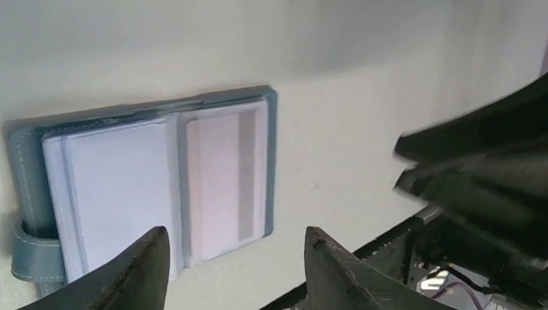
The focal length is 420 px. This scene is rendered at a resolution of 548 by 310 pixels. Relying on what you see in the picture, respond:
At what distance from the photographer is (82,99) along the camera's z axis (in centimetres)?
18.9

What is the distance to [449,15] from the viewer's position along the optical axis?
0.418 metres

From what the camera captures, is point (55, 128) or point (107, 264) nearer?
point (107, 264)

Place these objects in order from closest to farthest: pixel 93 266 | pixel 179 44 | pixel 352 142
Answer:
pixel 93 266
pixel 179 44
pixel 352 142

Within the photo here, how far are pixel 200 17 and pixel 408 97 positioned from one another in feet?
0.800

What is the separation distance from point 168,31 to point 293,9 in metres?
0.092

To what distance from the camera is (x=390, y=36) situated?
0.358m

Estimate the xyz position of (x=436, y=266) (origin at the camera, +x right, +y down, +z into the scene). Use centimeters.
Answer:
(20.6, 14.3, 54.7)

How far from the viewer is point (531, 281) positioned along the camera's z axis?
17.68 inches

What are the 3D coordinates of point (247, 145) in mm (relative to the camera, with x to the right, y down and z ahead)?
(-17, -6, 261)

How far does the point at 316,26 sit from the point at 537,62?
0.498m

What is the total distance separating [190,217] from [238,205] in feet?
0.126

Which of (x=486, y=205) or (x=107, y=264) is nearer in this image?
(x=107, y=264)

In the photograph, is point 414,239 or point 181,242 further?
point 414,239

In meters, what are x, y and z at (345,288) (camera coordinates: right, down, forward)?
(0.015, 0.029, 0.090)

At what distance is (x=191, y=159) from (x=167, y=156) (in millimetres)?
16

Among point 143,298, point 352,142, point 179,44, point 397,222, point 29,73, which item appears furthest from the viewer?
point 397,222

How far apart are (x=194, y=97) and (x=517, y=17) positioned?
18.79 inches

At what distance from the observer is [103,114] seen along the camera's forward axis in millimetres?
199

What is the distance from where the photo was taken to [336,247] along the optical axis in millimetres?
122

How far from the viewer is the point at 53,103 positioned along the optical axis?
0.593 ft

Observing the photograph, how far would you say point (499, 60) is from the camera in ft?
1.767

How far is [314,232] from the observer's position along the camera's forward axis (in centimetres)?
13.7
